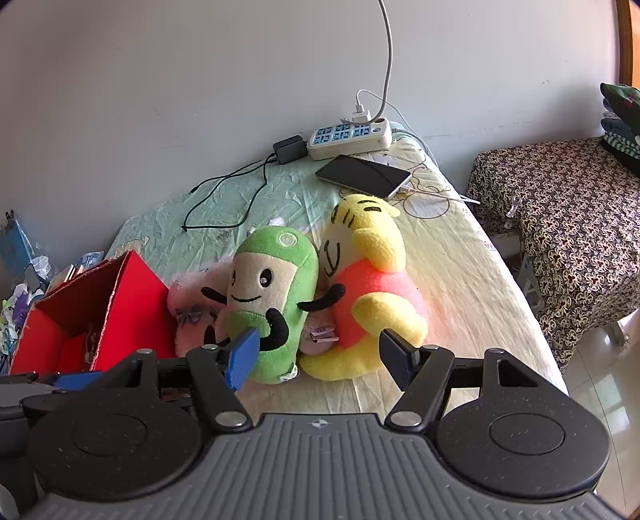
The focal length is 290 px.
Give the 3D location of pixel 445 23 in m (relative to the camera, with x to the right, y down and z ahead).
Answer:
(0.278, -0.525, 0.468)

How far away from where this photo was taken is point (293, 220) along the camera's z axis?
1.549 ft

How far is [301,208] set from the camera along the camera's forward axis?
0.490 meters

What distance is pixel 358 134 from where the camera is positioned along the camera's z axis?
21.47 inches

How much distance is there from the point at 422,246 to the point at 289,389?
230mm

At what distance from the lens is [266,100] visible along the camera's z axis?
0.577 metres

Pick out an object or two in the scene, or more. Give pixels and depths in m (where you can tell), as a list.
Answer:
- sheet-covered table [460, 280]: 0.309 m
- green-and-cream bean plush [268, 296]: 0.223 m
- yellow bear-like plush [372, 288]

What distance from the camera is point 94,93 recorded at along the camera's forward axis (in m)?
0.470

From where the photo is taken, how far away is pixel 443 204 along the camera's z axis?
39.8 centimetres

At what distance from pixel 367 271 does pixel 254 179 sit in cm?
44.3

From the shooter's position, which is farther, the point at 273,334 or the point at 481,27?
the point at 481,27

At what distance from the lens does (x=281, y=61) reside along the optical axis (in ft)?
1.709

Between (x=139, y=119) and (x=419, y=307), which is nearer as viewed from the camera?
(x=419, y=307)

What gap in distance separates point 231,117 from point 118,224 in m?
0.471

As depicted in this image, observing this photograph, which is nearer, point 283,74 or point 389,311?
point 389,311

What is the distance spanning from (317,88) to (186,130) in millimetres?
311

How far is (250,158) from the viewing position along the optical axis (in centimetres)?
66.8

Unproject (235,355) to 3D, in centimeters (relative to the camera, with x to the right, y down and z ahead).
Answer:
(-3.0, 3.4, 9.7)
